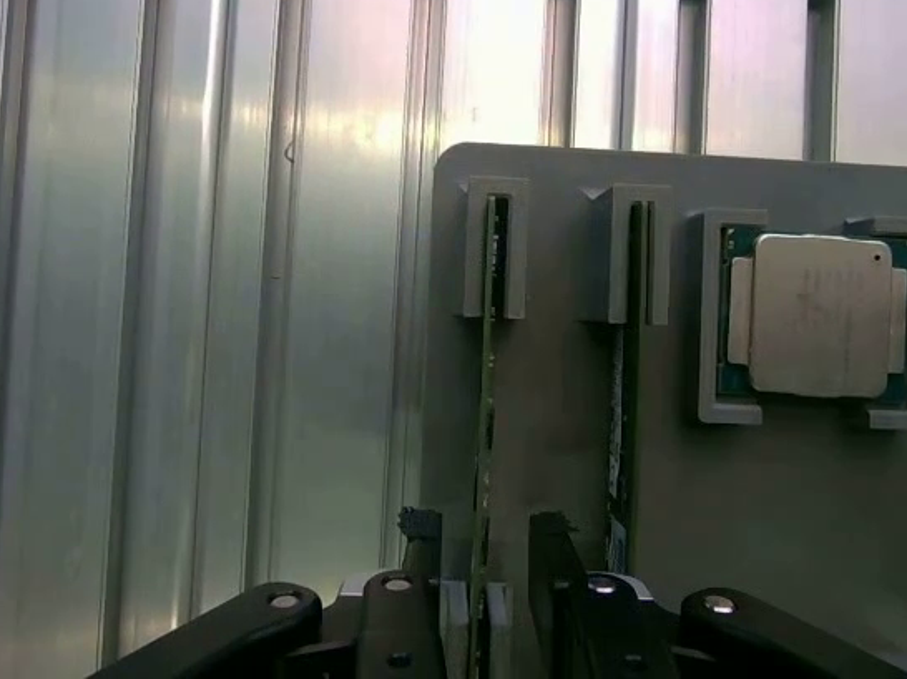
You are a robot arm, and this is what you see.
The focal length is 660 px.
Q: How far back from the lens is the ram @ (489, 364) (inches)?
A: 6.5 inches
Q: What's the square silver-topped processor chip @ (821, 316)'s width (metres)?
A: 0.038 metres
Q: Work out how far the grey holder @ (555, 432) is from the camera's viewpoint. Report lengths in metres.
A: 0.182 metres
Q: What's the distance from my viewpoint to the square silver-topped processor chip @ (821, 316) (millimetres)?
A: 173 millimetres
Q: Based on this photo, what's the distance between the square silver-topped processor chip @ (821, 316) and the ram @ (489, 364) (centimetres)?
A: 9.0 centimetres
